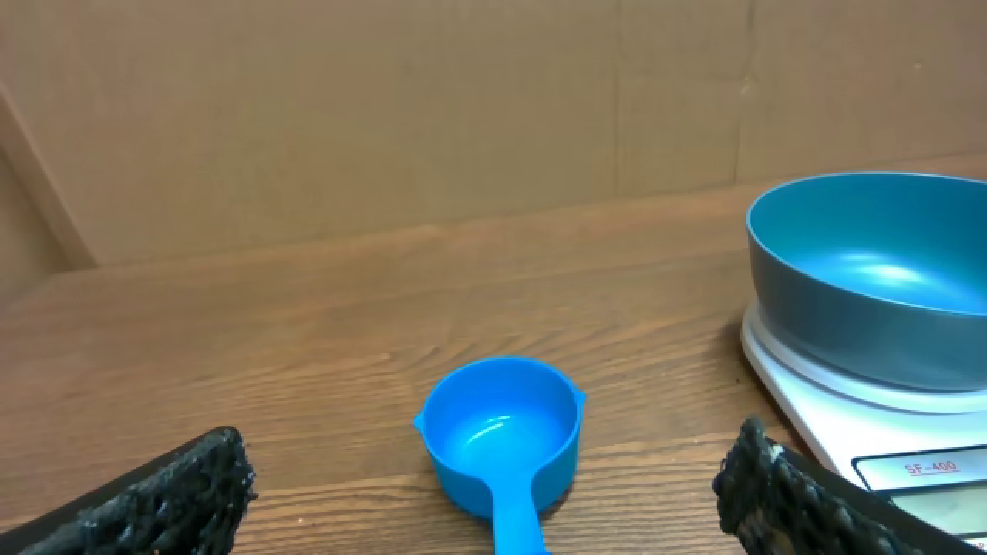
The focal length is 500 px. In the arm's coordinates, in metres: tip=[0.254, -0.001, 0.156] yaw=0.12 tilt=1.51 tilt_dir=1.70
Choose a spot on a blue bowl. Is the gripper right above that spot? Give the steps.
Blue bowl: at (869, 241)
Going straight down, the gripper lands: below the picture
Offset right in the picture: about 0.252 m
Offset up in the picture: about 0.251 m
Picture right, in the arm's axes = (cos(yaw), sin(yaw)) = (cos(0.12), sin(0.12)) = (0.993, 0.120)
Picture up, in the arm's axes = (-sin(yaw), cos(yaw)) = (-0.120, 0.993)
Move = offset right * picture right + offset up * picture up = 0.252 * (0.993, 0.120) + 0.251 * (-0.120, 0.993) = (0.220, 0.279) m
Goal = tip + move = (0.254, -0.001) + (0.220, 0.279) = (0.474, 0.278) m
Length of the move = sqrt(0.220^2 + 0.279^2) = 0.355 m
Lined up (within 0.02 m)? 0.355 >= 0.02, so no
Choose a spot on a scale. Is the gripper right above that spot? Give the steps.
Scale: at (896, 437)
Going straight down, the gripper lands: below the picture
Offset right in the picture: about 0.192 m
Offset up in the picture: about 0.117 m
Picture right, in the arm's axes = (cos(yaw), sin(yaw)) = (cos(0.12), sin(0.12)) = (0.993, 0.120)
Picture up, in the arm's axes = (-sin(yaw), cos(yaw)) = (-0.120, 0.993)
Move = offset right * picture right + offset up * picture up = 0.192 * (0.993, 0.120) + 0.117 * (-0.120, 0.993) = (0.177, 0.139) m
Goal = tip + move = (0.254, -0.001) + (0.177, 0.139) = (0.431, 0.138) m
Length of the move = sqrt(0.177^2 + 0.139^2) = 0.225 m
Lined up (within 0.02 m)? 0.225 >= 0.02, so no
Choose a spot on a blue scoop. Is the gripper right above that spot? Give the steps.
Blue scoop: at (498, 421)
Going straight down, the gripper lands: below the picture
Offset right in the picture: about -0.015 m
Offset up in the picture: about 0.162 m
Picture right, in the arm's axes = (cos(yaw), sin(yaw)) = (cos(0.12), sin(0.12)) = (0.993, 0.120)
Picture up, in the arm's axes = (-sin(yaw), cos(yaw)) = (-0.120, 0.993)
Move = offset right * picture right + offset up * picture up = -0.015 * (0.993, 0.120) + 0.162 * (-0.120, 0.993) = (-0.034, 0.159) m
Goal = tip + move = (0.254, -0.001) + (-0.034, 0.159) = (0.220, 0.158) m
Length of the move = sqrt((-0.034)^2 + 0.159^2) = 0.163 m
Lined up (within 0.02 m)? 0.163 >= 0.02, so no
